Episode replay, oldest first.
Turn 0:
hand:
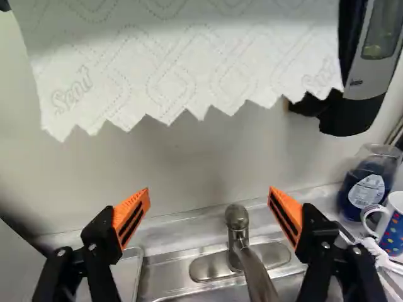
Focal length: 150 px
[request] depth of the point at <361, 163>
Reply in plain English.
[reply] Looks like 36.8 cm.
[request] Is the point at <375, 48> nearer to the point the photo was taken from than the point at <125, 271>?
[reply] Yep
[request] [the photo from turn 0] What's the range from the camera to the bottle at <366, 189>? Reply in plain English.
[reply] Its depth is about 35.3 cm.
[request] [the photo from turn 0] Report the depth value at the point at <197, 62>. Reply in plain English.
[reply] I'd say 9.3 cm.
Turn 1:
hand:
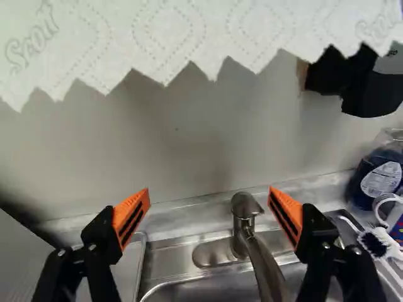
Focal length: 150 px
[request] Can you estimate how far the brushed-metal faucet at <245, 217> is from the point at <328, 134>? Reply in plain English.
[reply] approx 27.5 cm
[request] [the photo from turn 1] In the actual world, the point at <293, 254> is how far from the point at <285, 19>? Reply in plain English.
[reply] Around 44.5 cm.
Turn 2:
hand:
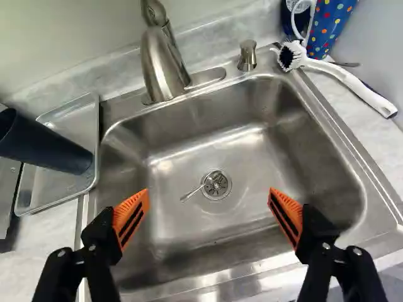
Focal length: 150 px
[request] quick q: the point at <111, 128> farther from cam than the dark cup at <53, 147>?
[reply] Yep
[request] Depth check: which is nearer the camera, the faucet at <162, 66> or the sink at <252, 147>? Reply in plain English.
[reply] That would be the faucet.
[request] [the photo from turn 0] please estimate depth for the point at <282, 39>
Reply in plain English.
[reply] 9.5 cm, roughly.
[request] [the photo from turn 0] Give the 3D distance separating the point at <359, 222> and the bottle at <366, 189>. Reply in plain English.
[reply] About 11.8 cm.
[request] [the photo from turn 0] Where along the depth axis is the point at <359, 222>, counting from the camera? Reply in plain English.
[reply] Roughly 40.4 cm from the viewpoint.
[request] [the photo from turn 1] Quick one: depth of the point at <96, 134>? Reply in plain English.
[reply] Depth: 28.8 cm.
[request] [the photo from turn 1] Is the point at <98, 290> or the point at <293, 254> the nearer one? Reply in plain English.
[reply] The point at <98, 290> is closer.
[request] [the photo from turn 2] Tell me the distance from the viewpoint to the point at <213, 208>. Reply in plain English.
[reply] 50.8 cm or so.
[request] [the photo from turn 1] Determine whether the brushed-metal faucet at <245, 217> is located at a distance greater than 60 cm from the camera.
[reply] Nope
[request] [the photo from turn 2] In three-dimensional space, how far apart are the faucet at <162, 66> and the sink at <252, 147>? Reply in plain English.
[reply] That's roughly 44.0 cm.
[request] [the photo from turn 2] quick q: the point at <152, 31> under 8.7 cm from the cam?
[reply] Nope
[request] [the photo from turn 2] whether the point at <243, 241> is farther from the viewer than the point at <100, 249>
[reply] Yep
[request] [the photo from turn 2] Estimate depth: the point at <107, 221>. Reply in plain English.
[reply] The point at <107, 221> sits about 11.8 cm away.
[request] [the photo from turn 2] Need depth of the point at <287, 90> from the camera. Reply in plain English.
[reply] Estimated at 39.4 cm.
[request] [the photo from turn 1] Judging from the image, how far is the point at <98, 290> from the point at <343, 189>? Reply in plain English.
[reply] approx 55.6 cm
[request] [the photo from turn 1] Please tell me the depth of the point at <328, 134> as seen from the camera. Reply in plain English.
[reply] Looks like 34.5 cm.
